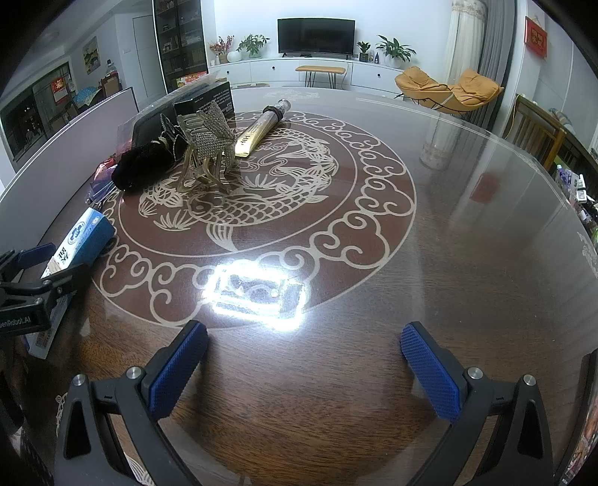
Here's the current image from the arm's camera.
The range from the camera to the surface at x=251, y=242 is 14 cm.
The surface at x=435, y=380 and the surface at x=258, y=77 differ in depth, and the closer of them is the surface at x=435, y=380.
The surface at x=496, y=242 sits 14 cm from the camera.
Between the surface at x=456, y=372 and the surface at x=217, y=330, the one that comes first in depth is the surface at x=456, y=372.
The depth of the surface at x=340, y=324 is 11 cm.
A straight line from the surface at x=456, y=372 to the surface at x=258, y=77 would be 269 cm long.
